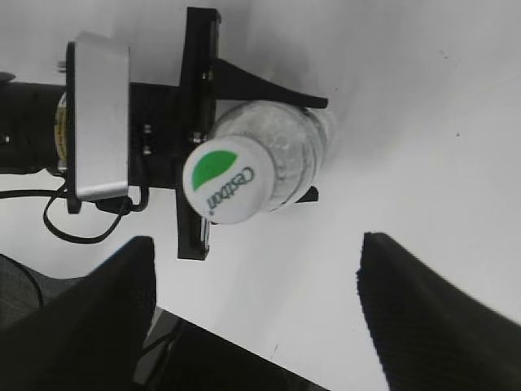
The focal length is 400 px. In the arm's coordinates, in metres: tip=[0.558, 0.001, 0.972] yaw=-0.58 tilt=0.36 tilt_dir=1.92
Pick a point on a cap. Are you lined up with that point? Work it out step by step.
Cap: pixel (222, 178)
Going straight down, the gripper lands at: (309, 190)
Offset right in the image ≈ -0.018 m
Offset up in the image ≈ 0.023 m
Image right, in the arm's axes = (cos(yaw), sin(yaw)) = (cos(-0.58), sin(-0.58)) = (0.836, -0.548)
Image up, in the arm's axes = (-sin(yaw), cos(yaw)) = (0.548, 0.836)
Move = offset right × image right + offset up × image up = -0.018 × (0.836, -0.548) + 0.023 × (0.548, 0.836) = (-0.002, 0.029) m
Target = tip + move = (0.558, 0.001) + (-0.002, 0.029) = (0.556, 0.030) m
Distance to move = √((-0.002)² + 0.029²) = 0.029 m
Lined up (within 0.02 m)? 0.029 ≥ 0.02, so no
